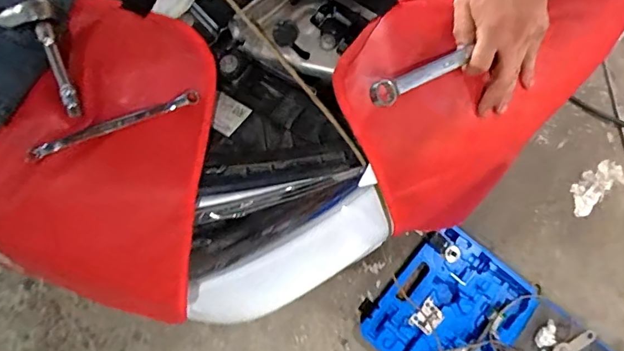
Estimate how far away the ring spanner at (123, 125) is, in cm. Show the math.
Opposite edges: (28, 155), (198, 95)
True size ≈ 18.1 cm
Size in pixels = √((198 - 28)² + (155 - 95)²) = 180 px
Focal length ≈ 440 px
Distance from the camera = focal length · true size / size in pixels = 440 · 18.1 / 180 = 44.2 cm
